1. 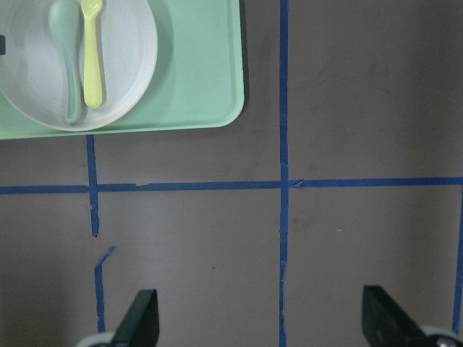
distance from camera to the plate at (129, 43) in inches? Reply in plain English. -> From where the picture was taken, the plate at (129, 43) is about 16.0 inches away.
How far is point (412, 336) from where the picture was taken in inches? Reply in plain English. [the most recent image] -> In camera coordinates, point (412, 336) has a depth of 4.3 inches.
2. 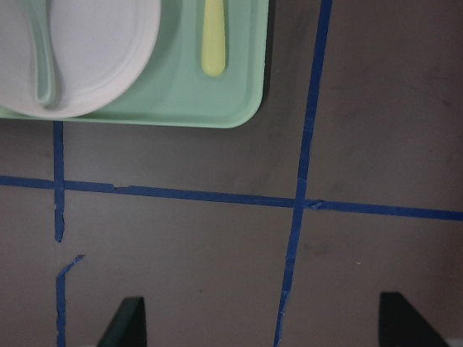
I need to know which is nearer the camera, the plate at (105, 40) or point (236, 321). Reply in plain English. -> Between the plate at (105, 40) and point (236, 321), the one closer to the camera is the plate at (105, 40).
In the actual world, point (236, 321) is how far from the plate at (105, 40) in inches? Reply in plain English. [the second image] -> Point (236, 321) and the plate at (105, 40) are 12.7 inches apart.
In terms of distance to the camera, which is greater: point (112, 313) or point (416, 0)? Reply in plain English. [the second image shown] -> Between point (112, 313) and point (416, 0), the object deeper in the scene is point (112, 313).
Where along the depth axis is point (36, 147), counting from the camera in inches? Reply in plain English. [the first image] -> The depth at point (36, 147) is 16.6 inches.
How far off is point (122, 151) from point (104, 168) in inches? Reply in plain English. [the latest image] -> The real-world distance between point (104, 168) and point (122, 151) is approximately 1.0 inches.
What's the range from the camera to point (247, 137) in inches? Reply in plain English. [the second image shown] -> The distance between the lens and point (247, 137) is 14.9 inches.
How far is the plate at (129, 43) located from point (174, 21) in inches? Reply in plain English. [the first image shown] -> The real-world distance between the plate at (129, 43) and point (174, 21) is approximately 2.3 inches.
